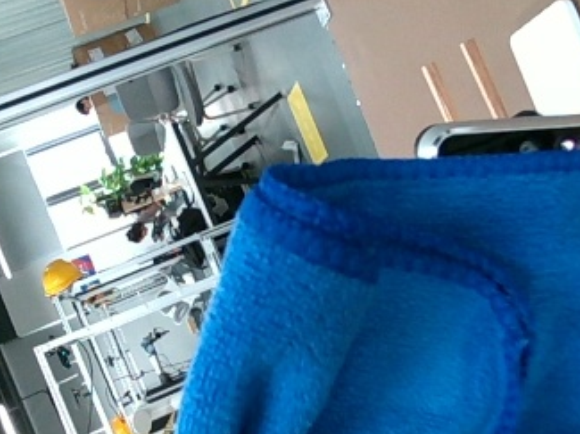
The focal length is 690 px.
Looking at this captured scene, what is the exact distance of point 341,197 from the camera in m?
0.15

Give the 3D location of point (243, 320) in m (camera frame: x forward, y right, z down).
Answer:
(0.142, -0.010, 0.022)

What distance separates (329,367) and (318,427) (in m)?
0.02

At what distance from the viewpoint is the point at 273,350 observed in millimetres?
141

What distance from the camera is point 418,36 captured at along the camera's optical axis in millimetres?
937

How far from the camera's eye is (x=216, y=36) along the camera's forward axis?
1183 millimetres

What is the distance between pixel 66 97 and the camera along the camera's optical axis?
1.13m

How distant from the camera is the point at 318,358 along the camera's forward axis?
0.14 m

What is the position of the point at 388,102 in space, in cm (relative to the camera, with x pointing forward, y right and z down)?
(108.0, 14.8, -17.2)

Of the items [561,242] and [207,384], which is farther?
[561,242]

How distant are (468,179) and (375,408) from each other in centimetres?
5.5

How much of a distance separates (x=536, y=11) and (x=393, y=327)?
64.5 centimetres

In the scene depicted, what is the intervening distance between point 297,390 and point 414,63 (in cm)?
87.7

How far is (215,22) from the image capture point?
3.874ft

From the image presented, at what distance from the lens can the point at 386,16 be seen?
3.300 feet

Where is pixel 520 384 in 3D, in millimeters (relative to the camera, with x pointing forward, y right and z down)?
(159, 53, 39)

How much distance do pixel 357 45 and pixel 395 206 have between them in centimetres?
100.9

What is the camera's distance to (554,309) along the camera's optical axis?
0.537ft
